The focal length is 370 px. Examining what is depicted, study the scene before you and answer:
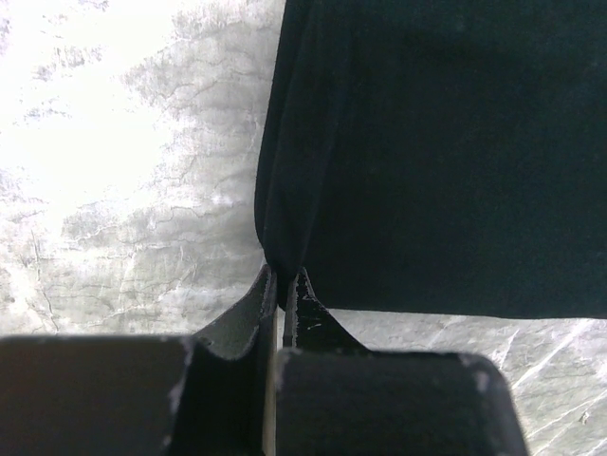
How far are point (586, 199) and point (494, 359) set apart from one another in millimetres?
99

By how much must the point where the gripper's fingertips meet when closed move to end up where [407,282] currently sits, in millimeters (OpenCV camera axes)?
(52, 5, 15)

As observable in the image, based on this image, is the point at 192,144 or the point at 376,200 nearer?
the point at 192,144

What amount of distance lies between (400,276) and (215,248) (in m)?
0.08

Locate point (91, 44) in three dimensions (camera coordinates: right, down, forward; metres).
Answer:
(-0.061, -0.053, 0.106)

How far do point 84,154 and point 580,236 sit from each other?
206mm

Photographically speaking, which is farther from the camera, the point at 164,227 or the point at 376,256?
the point at 376,256

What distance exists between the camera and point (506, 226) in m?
0.16

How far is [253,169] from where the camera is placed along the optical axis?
132 millimetres

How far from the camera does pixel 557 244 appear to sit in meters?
0.17

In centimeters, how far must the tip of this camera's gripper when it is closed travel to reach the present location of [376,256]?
3.8

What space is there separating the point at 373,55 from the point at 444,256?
0.09 meters

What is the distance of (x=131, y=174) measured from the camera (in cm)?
12.4

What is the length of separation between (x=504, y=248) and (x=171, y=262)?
14.2 centimetres

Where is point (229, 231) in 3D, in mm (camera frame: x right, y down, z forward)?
(-27, 0, 140)

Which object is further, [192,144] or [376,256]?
[376,256]

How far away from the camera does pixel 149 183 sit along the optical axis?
12.7 centimetres

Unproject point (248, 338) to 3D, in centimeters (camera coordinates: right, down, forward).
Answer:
(-1.1, 2.3, 7.8)

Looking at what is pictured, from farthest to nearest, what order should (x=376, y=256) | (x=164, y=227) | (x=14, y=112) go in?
(x=376, y=256)
(x=164, y=227)
(x=14, y=112)

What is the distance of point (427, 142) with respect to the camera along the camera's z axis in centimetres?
13.7

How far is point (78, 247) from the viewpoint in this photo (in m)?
0.13

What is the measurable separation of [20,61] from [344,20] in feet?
0.31

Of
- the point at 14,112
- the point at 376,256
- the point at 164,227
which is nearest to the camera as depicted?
the point at 14,112

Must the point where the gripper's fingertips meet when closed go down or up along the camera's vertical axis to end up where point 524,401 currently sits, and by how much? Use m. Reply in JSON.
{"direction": "down", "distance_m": 0.090}

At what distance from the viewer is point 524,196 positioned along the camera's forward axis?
0.15 m

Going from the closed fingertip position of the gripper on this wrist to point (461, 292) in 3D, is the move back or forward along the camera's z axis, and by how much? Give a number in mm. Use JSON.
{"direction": "forward", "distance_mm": 23}

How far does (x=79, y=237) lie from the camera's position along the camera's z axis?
0.13m
